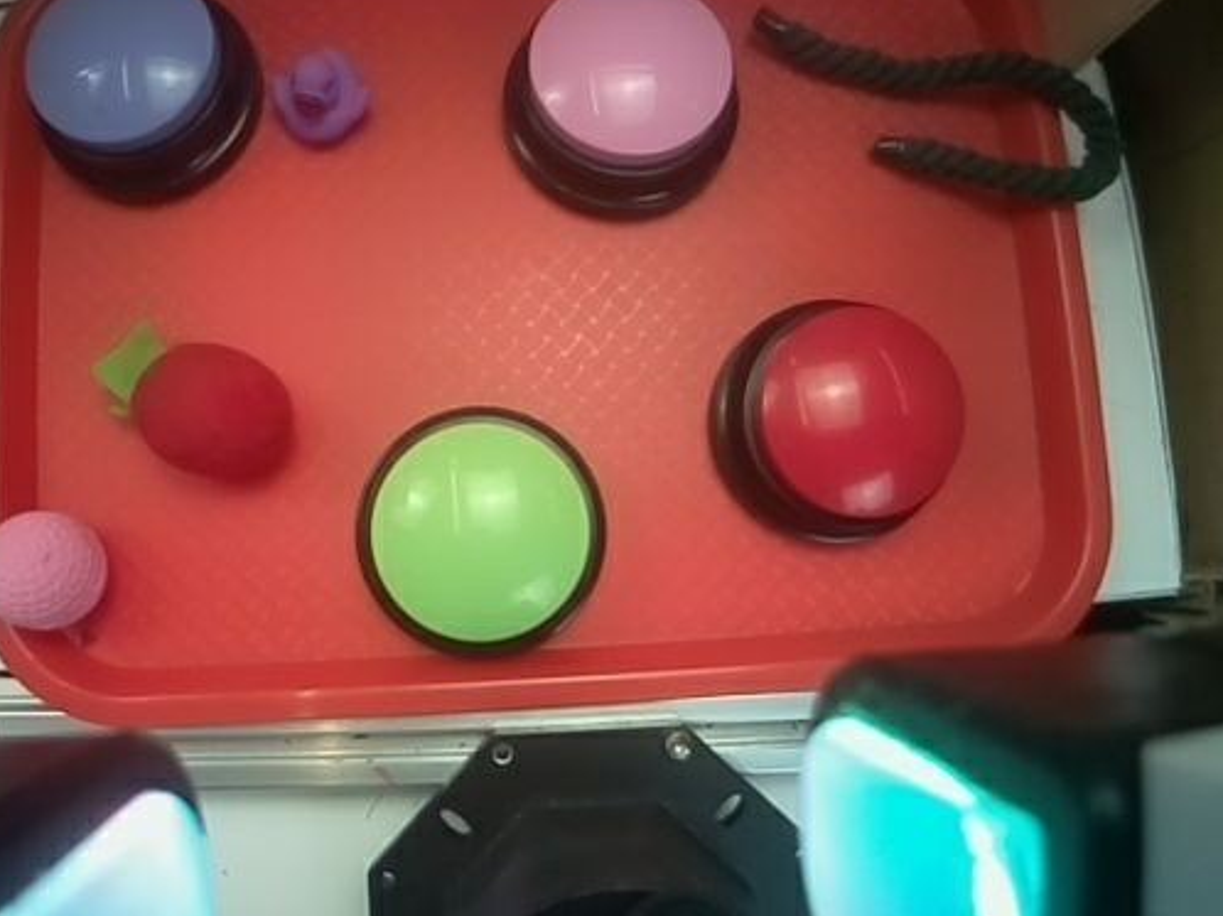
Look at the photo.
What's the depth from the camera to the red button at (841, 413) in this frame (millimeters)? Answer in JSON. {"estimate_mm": 266}
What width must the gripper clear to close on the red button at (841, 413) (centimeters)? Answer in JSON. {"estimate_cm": 7.3}
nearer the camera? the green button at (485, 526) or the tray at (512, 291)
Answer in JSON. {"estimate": "green button"}
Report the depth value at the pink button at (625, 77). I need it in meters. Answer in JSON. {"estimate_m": 0.285}
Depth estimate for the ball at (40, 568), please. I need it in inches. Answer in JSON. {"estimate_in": 10.3}
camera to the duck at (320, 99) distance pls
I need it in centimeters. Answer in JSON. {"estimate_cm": 29.8}
